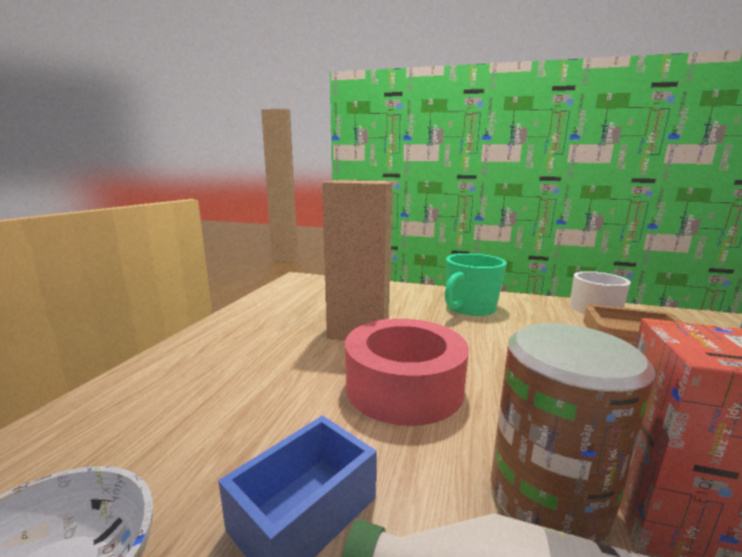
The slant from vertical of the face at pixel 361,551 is 66°.
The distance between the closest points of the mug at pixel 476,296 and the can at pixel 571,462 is 0.245 m.
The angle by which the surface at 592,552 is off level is 20°.
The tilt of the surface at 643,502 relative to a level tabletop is 90°.
